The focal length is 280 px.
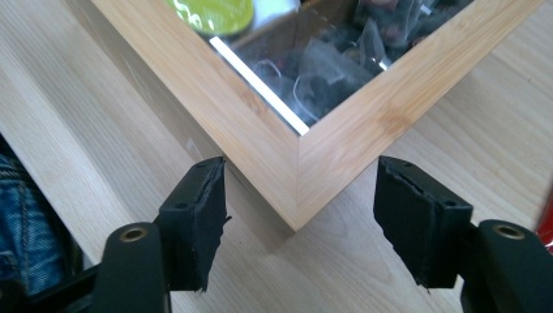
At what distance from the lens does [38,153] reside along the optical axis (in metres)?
0.176

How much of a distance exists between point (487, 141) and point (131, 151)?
0.256 metres

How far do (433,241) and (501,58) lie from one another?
26.6 centimetres

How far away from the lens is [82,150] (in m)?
0.179

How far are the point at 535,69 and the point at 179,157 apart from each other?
30.8 cm

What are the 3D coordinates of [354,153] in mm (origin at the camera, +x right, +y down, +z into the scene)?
(27, -1, 99)

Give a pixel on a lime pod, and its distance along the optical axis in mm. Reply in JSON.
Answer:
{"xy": [213, 13], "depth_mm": 143}

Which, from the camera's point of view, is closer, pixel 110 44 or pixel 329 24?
pixel 329 24

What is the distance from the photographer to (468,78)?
23.7 cm

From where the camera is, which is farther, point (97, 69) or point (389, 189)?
point (97, 69)

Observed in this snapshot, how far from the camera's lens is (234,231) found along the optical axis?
16.9cm

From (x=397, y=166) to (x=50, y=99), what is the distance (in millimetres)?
220

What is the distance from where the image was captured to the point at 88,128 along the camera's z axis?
18.5 centimetres

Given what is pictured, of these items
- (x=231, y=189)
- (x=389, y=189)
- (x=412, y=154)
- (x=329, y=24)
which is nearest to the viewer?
(x=389, y=189)

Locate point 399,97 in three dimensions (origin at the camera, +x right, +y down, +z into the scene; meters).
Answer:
(0.048, -0.023, 0.110)

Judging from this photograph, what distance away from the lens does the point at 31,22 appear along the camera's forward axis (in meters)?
0.214

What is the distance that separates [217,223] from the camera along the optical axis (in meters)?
0.085

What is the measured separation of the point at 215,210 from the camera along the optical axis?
84mm
